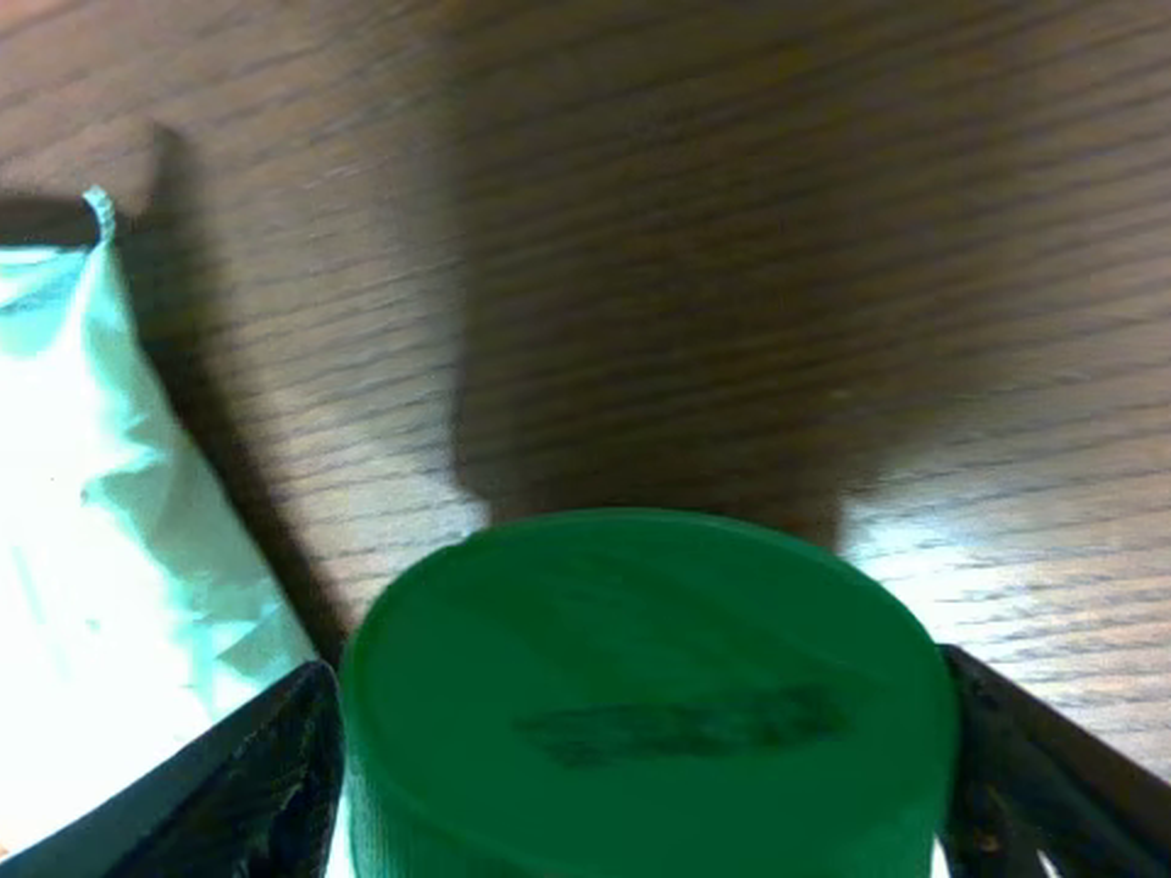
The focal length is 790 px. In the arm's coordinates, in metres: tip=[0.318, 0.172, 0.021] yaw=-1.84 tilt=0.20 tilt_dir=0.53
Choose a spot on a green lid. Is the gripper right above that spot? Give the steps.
Green lid: at (652, 696)
Going straight down, the gripper lands at: (644, 595)
Error right in the picture ~ 0.006 m
Error up in the picture ~ 0.012 m (measured in the arm's xy plane; from this camera angle, the point appears below the landing spot)
Picture right, in the arm's axes = (cos(yaw), sin(yaw)) = (cos(-1.84), sin(-1.84)) = (-0.266, -0.964)
Picture up, in the arm's axes = (-sin(yaw), cos(yaw)) = (0.964, -0.266)
Move = error right * picture right + error up * picture up = 0.006 * (-0.266, -0.964) + 0.012 * (0.964, -0.266) = (0.010, -0.009) m
Goal = tip + move = (0.318, 0.172) + (0.010, -0.009) = (0.328, 0.163) m
Length of the move = sqrt(0.010**2 + (-0.009)**2) = 0.013 m
Lined up (within 0.02 m)? 0.013 < 0.02, so yes
